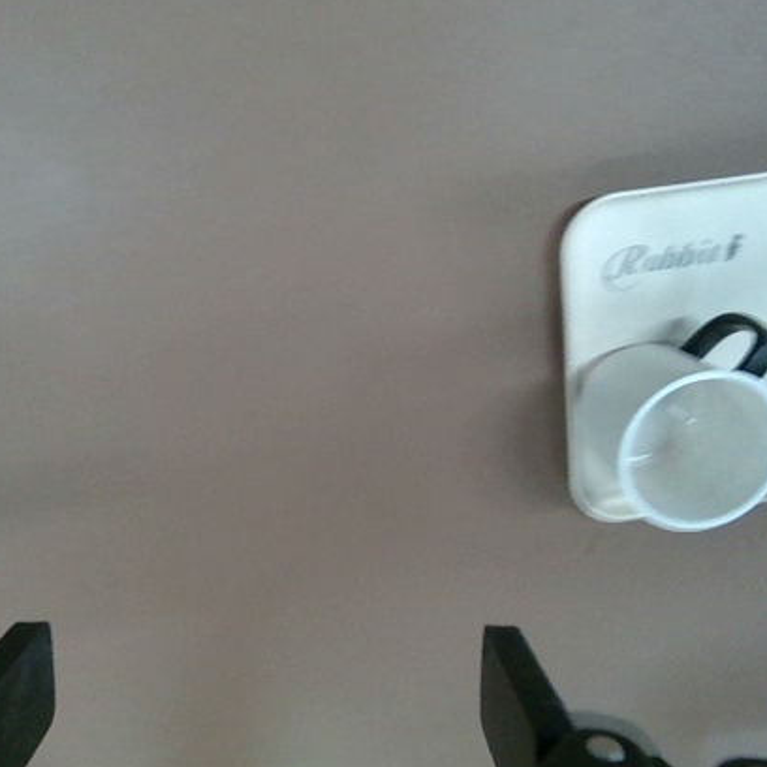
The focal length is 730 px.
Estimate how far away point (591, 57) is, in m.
0.427
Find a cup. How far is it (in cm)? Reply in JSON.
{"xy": [688, 438], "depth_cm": 49.0}
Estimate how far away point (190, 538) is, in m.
0.515
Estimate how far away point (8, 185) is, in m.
0.446
